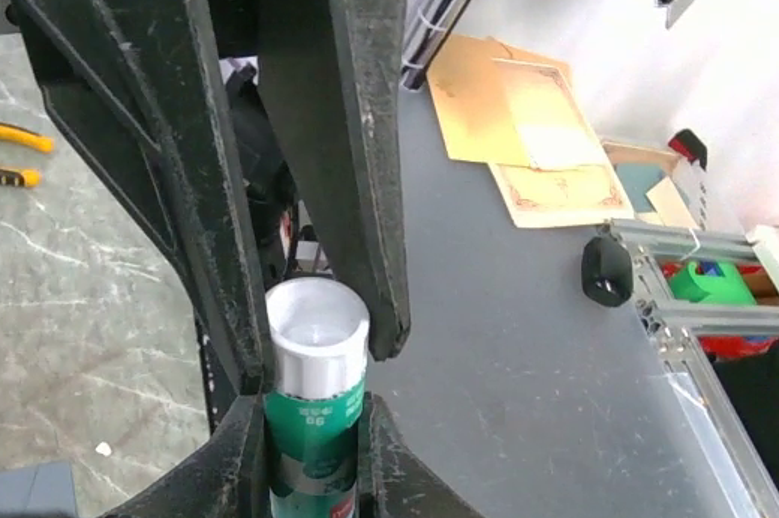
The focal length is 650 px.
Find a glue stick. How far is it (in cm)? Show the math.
Location: (316, 310)
Edges: (266, 419), (355, 421)
Apparent size = sqrt((355 - 266)**2 + (421 - 419)**2) = 89 px
True size ~ 1.6 cm
Depth = focal length * true size / apparent size = 650 * 1.6 / 89 = 11.7 cm
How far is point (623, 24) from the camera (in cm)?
111.3
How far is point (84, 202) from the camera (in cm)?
52.9
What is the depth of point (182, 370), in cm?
48.5
